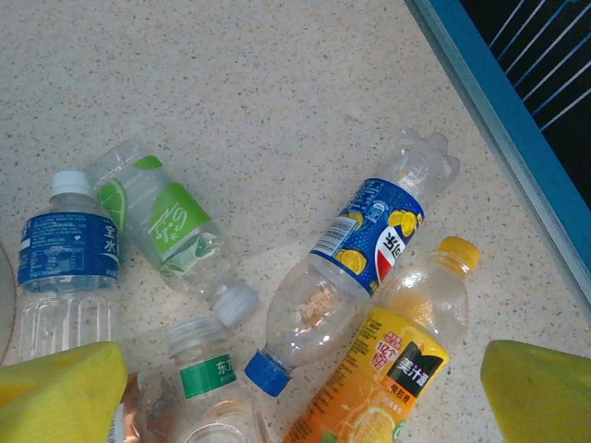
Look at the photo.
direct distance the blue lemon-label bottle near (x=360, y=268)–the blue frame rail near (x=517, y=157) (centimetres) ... 23.4
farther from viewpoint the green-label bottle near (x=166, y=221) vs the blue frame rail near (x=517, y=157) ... blue frame rail
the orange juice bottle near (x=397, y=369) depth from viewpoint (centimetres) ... 22.8
